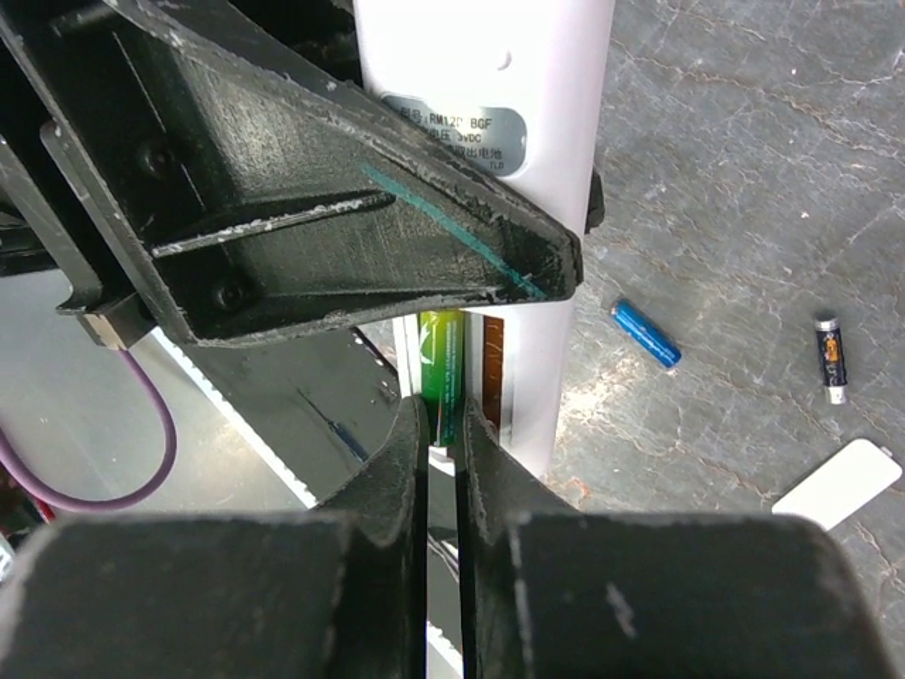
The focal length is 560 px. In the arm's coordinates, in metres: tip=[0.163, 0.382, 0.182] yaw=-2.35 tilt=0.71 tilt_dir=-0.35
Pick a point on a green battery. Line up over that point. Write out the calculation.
Green battery: at (441, 328)
Spot straight below the gripper: (544, 302)
Offset right in the picture: about 0.006 m, ignoring height (the point only appears left of the landing spot because of the viewpoint)
Offset up in the picture: about 0.025 m, ignoring height (the point only appears below the landing spot because of the viewpoint)
Picture right, in the arm's axes = (cos(yaw), sin(yaw)) = (cos(-2.35), sin(-2.35)) = (-0.703, -0.711)
Picture up, in the arm's axes = (-sin(yaw), cos(yaw)) = (0.711, -0.703)
Move = offset right * picture right + offset up * picture up = 0.006 * (-0.703, -0.711) + 0.025 * (0.711, -0.703) = (0.014, -0.022) m
New position = tip + move = (0.163, 0.382) + (0.014, -0.022) = (0.177, 0.360) m
Length of the move = sqrt(0.014^2 + (-0.022)^2) = 0.026 m
Already lined up (within 0.02 m)? 0.026 >= 0.02, so no
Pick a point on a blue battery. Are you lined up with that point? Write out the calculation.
Blue battery: at (629, 318)
Spot straight below the gripper: (544, 302)
Offset right in the picture: about 0.045 m
Offset up in the picture: about -0.005 m
Picture right, in the arm's axes = (cos(yaw), sin(yaw)) = (cos(-2.35), sin(-2.35)) = (-0.703, -0.711)
Picture up, in the arm's axes = (-sin(yaw), cos(yaw)) = (0.711, -0.703)
Move = offset right * picture right + offset up * picture up = 0.045 * (-0.703, -0.711) + (-0.005) * (0.711, -0.703) = (-0.035, -0.028) m
New position = tip + move = (0.163, 0.382) + (-0.035, -0.028) = (0.128, 0.354) m
Length of the move = sqrt((-0.035)^2 + (-0.028)^2) = 0.045 m
Lined up (within 0.02 m)? 0.045 >= 0.02, so no
